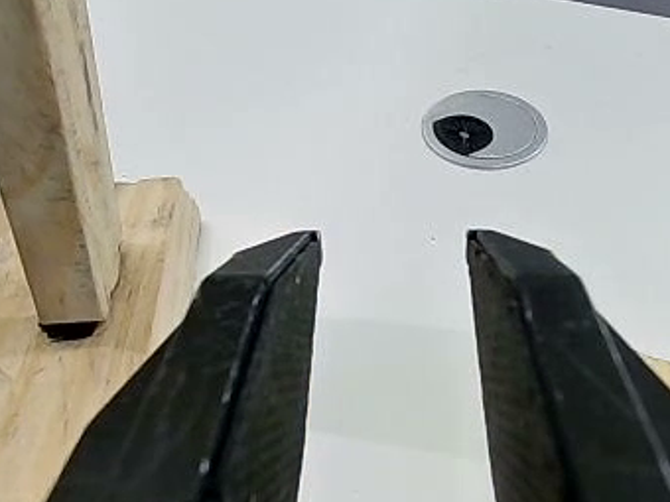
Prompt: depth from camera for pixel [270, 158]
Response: 0.280 metres

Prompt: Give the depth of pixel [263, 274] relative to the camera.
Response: 0.080 metres

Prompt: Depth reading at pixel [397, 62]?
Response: 0.321 metres

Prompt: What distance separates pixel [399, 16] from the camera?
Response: 0.351 metres

